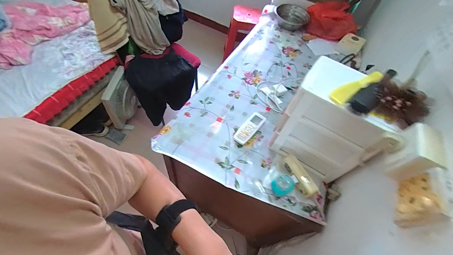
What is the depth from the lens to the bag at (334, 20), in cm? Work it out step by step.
Edges: (305, 27), (357, 26)
Actual size across the line of sight ≈ 30.4 cm
Size in the image = √((357 − 305)² + (27 − 26)²) = 52 px
Focal length ≈ 200 px
Depth = focal length × actual size / size in the image = 200 × 30.4 / 52 = 116.9 cm
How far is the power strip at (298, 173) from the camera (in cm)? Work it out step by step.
Edges: (286, 156), (313, 195)
Actual size across the line of sight ≈ 15.4 cm
Size in the image = √((313 − 286)² + (195 − 156)²) = 47 px
Depth = focal length × actual size / size in the image = 200 × 15.4 / 47 = 65.5 cm
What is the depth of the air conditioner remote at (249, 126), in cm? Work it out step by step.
Edges: (261, 115), (236, 142)
Actual size across the line of sight ≈ 13.8 cm
Size in the image = √((261 − 236)² + (142 − 115)²) = 37 px
Depth = focal length × actual size / size in the image = 200 × 13.8 / 37 = 74.6 cm
